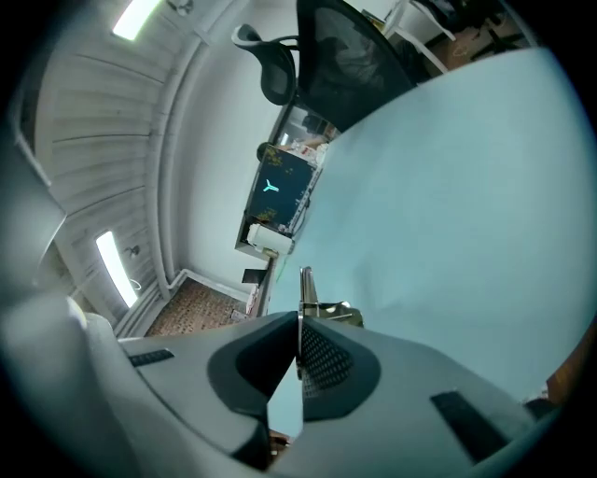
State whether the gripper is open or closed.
Closed or nearly closed, with metal objects at its tips.
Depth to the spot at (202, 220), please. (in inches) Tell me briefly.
The depth is 76.7 inches.
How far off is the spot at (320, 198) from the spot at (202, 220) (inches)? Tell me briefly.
Estimated: 85.3 inches.
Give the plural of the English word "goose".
Geese
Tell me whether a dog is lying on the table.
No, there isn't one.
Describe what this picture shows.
A fisheye view from a gripper shows a large pale tabletop in a room with black mesh chairs, a white wall, a dark panel with a light blue Y-shaped mark, and bright ceiling lights.
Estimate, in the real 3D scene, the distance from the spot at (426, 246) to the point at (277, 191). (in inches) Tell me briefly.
It comes to 24.6 inches.
